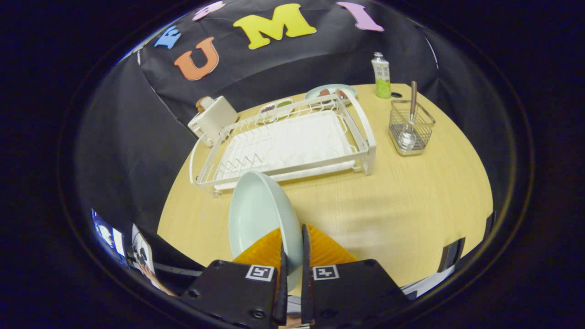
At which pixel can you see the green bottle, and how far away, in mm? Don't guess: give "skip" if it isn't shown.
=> x=381, y=75, 325 millimeters
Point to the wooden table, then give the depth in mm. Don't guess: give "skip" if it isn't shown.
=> x=402, y=205, 204 millimeters
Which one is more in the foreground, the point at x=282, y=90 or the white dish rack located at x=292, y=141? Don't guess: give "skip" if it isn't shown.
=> white dish rack located at x=292, y=141
